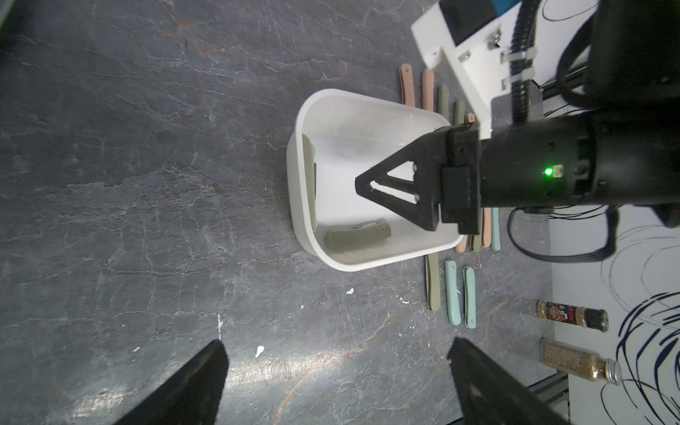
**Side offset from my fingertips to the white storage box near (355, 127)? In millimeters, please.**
For the white storage box near (355, 127): 23 mm to the right.

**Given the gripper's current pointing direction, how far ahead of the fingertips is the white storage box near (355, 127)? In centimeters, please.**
24.5 cm in the pointing direction.

